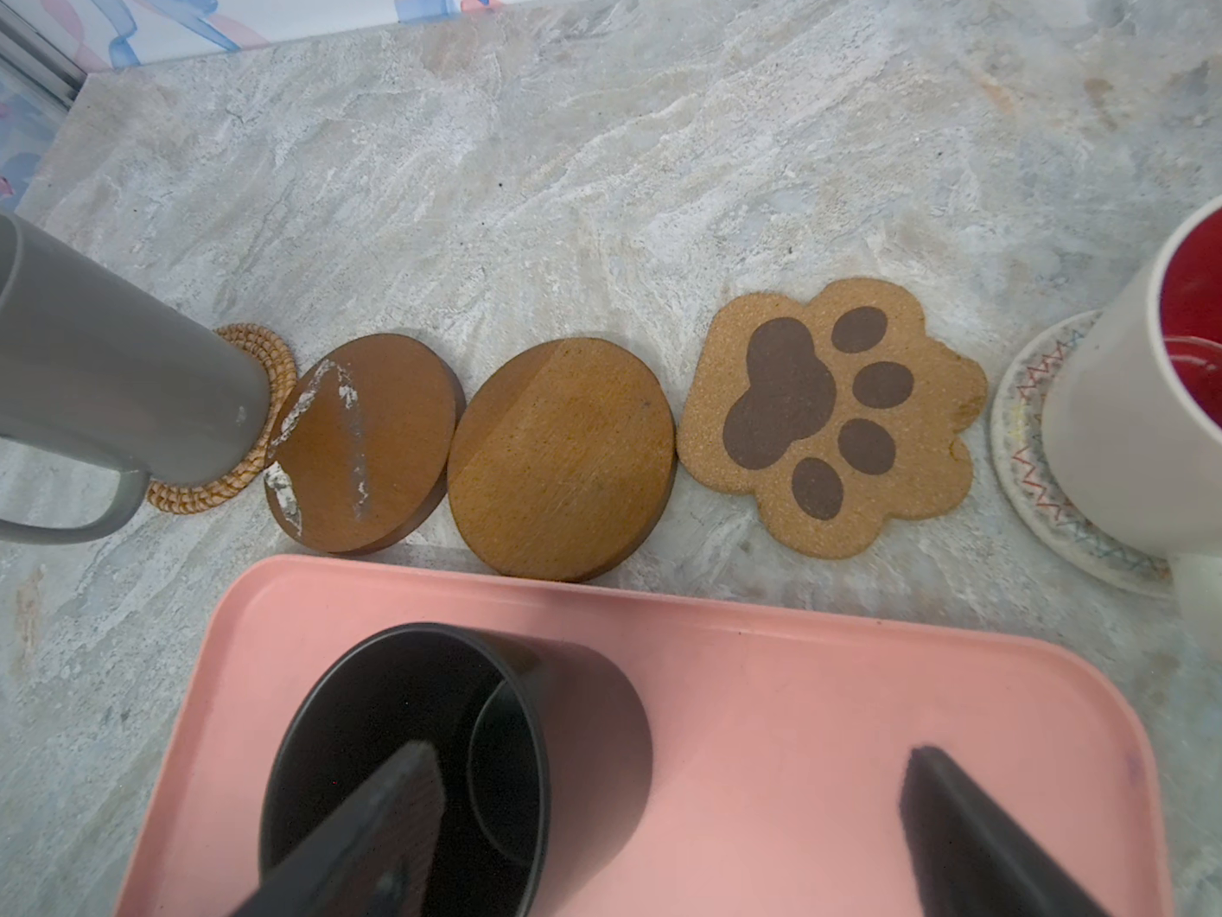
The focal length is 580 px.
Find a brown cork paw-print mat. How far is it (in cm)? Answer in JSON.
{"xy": [836, 414], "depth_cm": 24.3}
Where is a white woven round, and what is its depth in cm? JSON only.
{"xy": [1027, 457], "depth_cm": 22.0}
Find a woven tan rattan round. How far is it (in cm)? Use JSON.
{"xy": [270, 362], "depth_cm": 33.0}
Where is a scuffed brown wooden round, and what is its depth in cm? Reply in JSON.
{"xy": [365, 444], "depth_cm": 28.8}
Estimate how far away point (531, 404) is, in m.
0.27
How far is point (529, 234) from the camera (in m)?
0.32
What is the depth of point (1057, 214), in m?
0.26
